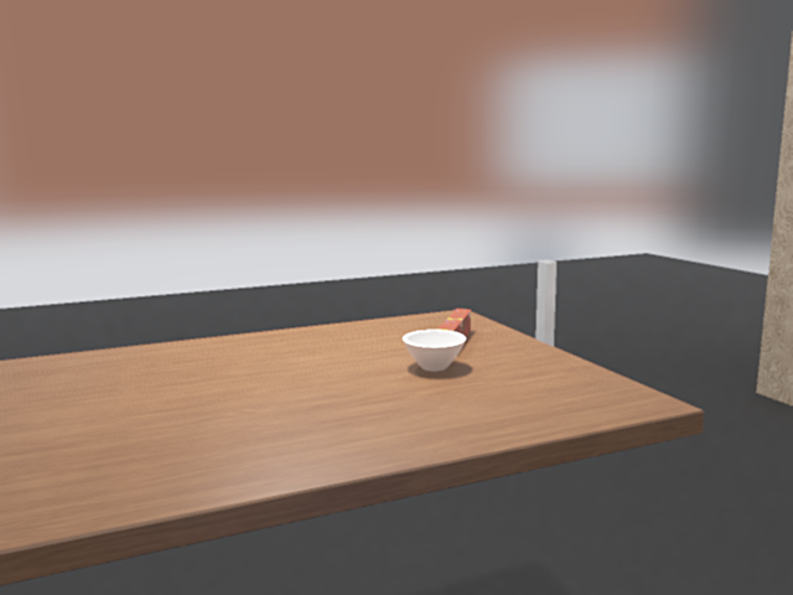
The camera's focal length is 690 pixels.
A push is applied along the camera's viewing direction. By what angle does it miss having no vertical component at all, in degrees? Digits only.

12

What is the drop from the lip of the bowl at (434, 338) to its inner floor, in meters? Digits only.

0.037

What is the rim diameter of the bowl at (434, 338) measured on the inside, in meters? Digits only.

0.078

